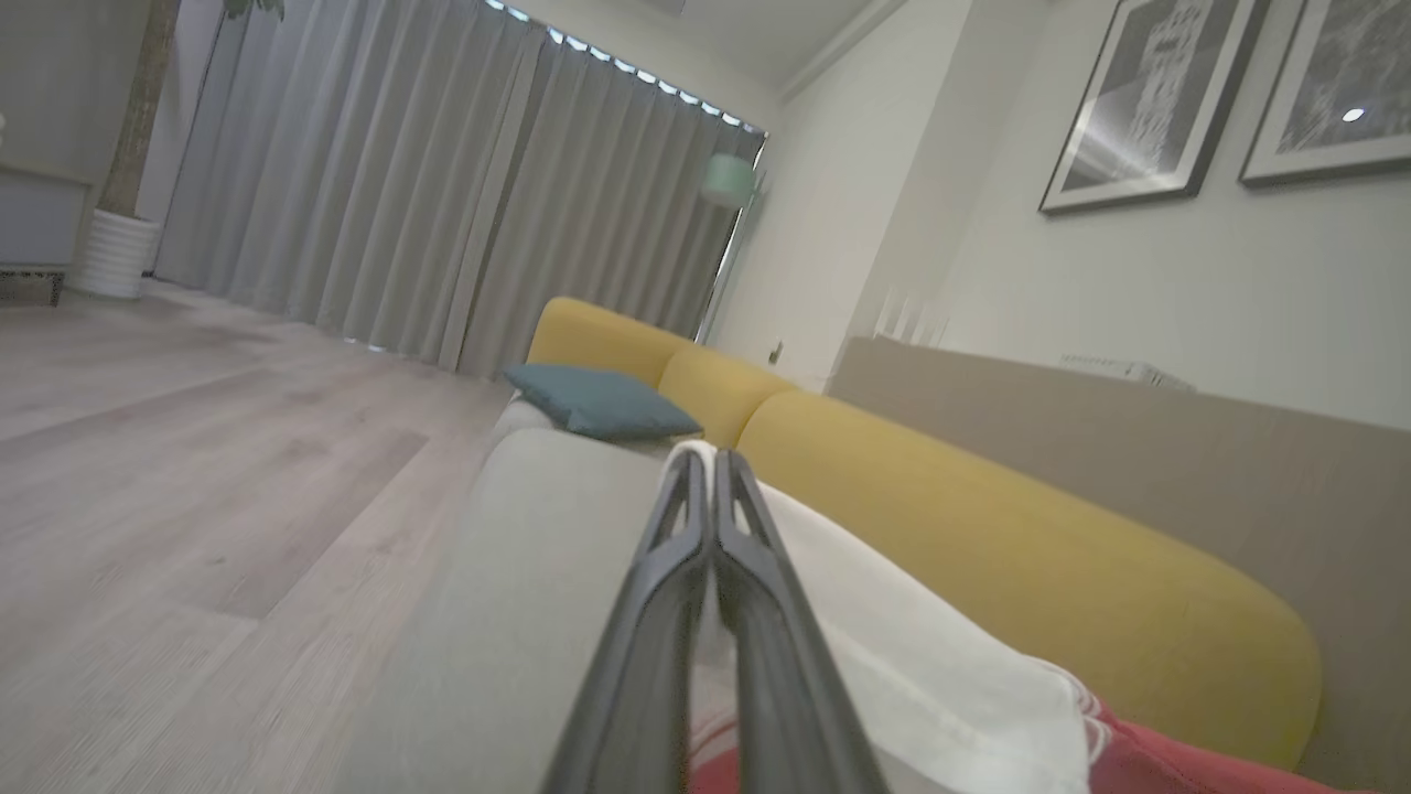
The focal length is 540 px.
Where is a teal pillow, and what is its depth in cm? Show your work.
Position in the image: (604, 406)
Edge pixels: (521, 395), (690, 416)
Size in the image = √((690 - 521)² + (416 - 395)²) = 170 px
Real size ≈ 50.7 cm
Depth = focal length · real size / size in the image = 540 · 50.7 / 170 = 161.0 cm
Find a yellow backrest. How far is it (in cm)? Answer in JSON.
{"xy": [1075, 582], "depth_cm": 55.6}
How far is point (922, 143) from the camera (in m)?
1.69
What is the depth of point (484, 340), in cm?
334.3
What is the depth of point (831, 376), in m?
1.81
